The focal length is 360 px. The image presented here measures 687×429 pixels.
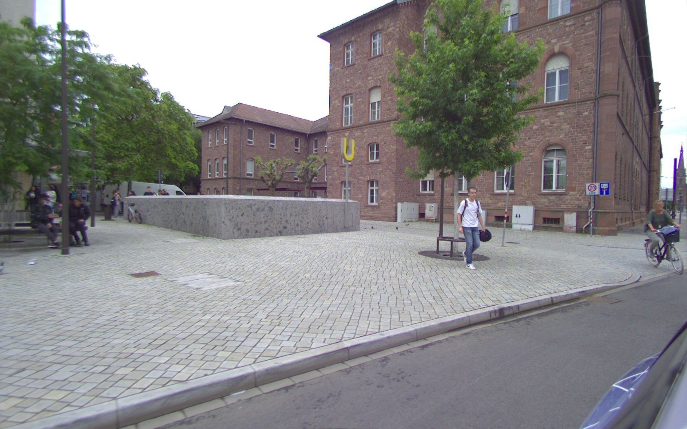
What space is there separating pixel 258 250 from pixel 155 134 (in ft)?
78.2

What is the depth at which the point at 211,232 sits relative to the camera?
43.3 ft

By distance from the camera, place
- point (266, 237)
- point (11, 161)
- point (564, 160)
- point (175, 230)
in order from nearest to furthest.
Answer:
1. point (11, 161)
2. point (266, 237)
3. point (175, 230)
4. point (564, 160)

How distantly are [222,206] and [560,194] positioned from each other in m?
18.7

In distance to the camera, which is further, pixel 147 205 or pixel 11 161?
pixel 147 205

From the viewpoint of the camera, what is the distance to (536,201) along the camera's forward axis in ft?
70.2

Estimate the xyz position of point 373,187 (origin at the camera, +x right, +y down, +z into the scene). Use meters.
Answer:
(2.56, -1.64, 26.80)

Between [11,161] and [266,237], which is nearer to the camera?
[11,161]

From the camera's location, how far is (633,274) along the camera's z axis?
8190mm

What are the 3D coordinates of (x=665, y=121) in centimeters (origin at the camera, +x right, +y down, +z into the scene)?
(5902, -1559, 6426)

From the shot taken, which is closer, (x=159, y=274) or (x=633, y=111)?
(x=159, y=274)

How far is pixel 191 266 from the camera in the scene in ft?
27.5

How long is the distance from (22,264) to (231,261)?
439 centimetres

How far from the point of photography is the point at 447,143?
31.1 ft

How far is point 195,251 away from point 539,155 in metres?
20.1

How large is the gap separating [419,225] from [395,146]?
6023mm

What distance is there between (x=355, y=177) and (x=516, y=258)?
18.6 metres

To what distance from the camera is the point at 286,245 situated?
38.8 ft

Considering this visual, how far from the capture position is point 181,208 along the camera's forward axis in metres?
14.9

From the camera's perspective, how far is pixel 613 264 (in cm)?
962

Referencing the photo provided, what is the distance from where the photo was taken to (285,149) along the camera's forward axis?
172ft

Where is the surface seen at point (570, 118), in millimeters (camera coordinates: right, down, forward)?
(13182, -5041, 20171)

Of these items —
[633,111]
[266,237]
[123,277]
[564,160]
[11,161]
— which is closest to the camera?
[123,277]
